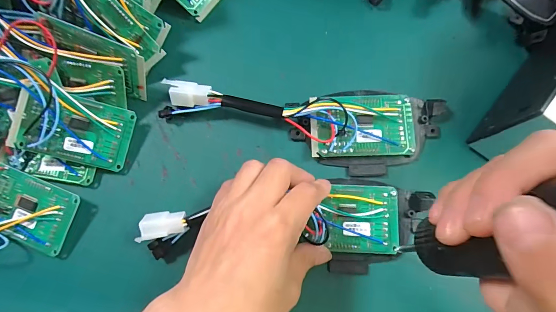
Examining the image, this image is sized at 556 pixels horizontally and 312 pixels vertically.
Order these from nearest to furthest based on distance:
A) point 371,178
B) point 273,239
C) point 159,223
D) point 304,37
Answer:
point 273,239 → point 159,223 → point 371,178 → point 304,37

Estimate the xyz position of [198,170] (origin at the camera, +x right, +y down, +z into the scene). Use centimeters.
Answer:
(-6.4, 1.1, 25.4)

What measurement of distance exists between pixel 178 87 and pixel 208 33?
66 mm

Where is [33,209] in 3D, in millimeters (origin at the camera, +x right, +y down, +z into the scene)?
(-184, 40, 239)

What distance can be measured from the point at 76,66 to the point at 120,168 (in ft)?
0.275

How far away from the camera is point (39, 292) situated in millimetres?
237

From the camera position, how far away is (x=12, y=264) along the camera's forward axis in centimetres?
24.1

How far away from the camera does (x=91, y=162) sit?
246 mm

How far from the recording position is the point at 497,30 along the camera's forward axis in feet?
0.870

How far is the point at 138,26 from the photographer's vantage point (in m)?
0.243

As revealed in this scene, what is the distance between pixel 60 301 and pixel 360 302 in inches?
8.76

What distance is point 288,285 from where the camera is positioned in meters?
0.186

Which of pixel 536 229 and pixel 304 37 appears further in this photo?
pixel 304 37

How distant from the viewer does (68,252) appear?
242mm

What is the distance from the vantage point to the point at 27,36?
0.790ft

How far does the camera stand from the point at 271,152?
0.848 ft

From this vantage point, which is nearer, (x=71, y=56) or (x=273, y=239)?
(x=273, y=239)

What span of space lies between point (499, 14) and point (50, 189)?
389mm

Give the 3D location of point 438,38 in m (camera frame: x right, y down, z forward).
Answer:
(0.138, -0.101, 0.273)

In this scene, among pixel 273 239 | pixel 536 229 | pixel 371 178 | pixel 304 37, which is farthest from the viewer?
pixel 304 37

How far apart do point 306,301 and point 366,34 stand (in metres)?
0.226

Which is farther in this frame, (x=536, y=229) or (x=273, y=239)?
(x=273, y=239)
